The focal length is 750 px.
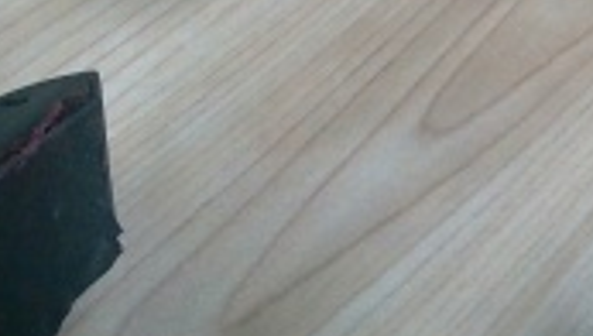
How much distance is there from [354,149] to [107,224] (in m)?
0.06

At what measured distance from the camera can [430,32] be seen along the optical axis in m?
0.15

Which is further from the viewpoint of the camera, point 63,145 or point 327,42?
point 327,42

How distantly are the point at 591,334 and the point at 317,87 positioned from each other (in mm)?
67

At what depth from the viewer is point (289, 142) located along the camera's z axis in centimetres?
14.2

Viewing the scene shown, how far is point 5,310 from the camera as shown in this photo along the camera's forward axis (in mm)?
77

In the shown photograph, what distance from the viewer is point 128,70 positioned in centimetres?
15.1

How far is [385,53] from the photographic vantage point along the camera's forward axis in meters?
0.15

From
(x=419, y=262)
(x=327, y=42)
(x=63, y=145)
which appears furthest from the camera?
(x=327, y=42)

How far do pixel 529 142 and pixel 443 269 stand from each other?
0.03m

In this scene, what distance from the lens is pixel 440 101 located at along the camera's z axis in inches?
5.66

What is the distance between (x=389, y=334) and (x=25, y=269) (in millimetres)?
64

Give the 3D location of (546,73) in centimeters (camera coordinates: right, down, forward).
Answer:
(5.1, -1.9, 14.5)

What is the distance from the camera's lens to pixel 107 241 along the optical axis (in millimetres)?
96

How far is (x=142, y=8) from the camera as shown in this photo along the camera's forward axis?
15.8 cm

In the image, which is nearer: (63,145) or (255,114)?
(63,145)

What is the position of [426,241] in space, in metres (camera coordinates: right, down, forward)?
(0.023, 0.013, 0.131)

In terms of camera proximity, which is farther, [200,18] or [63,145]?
[200,18]

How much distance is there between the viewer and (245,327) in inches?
4.99

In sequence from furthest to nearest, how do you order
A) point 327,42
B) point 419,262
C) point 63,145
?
point 327,42 > point 419,262 > point 63,145

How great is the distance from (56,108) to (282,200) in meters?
0.06

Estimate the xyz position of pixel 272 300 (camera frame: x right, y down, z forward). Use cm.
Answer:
(-0.4, 2.2, 12.9)

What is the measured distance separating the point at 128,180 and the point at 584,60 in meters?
0.09
